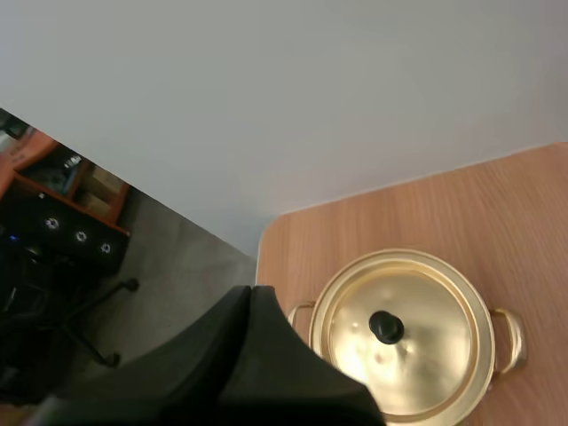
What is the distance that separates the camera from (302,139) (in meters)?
0.42

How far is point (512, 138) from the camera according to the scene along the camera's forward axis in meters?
0.40

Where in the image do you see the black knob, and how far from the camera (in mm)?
(385, 327), 301 mm

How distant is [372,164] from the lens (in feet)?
1.50

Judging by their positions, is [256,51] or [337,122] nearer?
[256,51]

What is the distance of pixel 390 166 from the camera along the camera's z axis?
459 mm

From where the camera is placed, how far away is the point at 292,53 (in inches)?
12.34

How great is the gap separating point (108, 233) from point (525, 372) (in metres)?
2.16

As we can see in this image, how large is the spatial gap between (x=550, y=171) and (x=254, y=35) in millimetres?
355

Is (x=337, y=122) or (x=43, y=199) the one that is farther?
(x=43, y=199)

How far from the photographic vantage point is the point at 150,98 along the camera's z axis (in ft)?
1.19

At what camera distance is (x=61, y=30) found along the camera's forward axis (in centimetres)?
29.6

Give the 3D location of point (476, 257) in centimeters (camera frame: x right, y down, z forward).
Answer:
(20.8, 5.1, 38.4)

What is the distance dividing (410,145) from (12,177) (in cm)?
204.8

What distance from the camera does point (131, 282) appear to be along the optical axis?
1872 mm

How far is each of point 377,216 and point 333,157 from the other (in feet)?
0.34

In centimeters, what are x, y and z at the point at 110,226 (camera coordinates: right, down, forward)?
(-107.9, 8.7, 206.2)

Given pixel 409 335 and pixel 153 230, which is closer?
pixel 409 335
